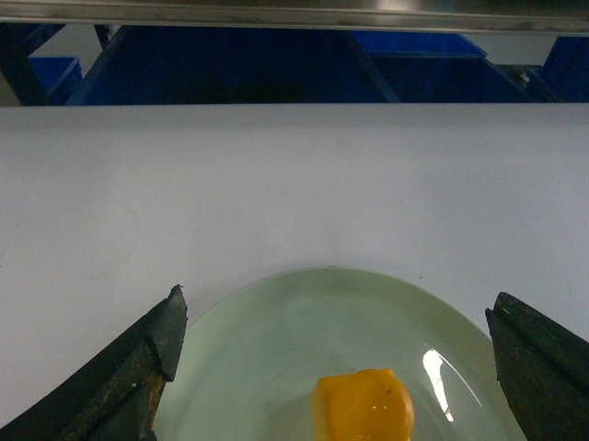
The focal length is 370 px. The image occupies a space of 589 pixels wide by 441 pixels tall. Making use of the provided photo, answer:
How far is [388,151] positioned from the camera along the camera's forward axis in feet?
0.94

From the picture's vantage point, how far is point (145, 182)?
0.25 meters

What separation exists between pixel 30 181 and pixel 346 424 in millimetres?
247

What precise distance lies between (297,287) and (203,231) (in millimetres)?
72

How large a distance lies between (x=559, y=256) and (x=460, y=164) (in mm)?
93

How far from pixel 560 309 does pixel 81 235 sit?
0.29 metres

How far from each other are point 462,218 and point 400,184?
0.05 metres

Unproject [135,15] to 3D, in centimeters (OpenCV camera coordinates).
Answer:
(-10.1, -13.2, 22.6)

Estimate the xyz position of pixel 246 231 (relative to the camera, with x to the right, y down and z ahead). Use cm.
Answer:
(-3.4, 0.2, 22.9)

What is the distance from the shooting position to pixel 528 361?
8.3 cm

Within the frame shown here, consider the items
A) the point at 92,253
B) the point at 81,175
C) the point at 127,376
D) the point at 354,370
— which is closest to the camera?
the point at 127,376

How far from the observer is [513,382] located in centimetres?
8.6

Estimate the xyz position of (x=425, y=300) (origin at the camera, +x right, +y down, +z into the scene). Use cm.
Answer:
(6.4, 3.7, 19.1)

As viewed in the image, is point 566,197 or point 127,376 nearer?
point 127,376

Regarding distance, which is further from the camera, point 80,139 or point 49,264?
point 80,139

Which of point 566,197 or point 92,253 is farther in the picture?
point 566,197

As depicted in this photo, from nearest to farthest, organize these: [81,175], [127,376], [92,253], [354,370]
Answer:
1. [127,376]
2. [354,370]
3. [92,253]
4. [81,175]

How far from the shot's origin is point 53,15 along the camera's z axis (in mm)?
225

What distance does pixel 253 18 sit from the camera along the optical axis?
233 millimetres

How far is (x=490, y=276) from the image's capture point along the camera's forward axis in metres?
0.23

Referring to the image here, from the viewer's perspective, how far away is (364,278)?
195mm

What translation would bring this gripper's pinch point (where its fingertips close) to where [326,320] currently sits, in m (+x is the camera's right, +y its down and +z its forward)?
(0.004, 0.025, 0.092)

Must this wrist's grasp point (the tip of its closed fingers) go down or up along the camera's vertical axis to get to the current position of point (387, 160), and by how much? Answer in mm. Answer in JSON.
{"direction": "up", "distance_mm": 75}

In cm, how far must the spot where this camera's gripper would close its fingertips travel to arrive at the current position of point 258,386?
9.3

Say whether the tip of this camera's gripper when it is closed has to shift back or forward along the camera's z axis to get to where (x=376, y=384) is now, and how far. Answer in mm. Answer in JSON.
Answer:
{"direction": "forward", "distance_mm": 27}

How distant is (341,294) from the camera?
197 mm

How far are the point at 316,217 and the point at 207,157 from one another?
0.302 ft
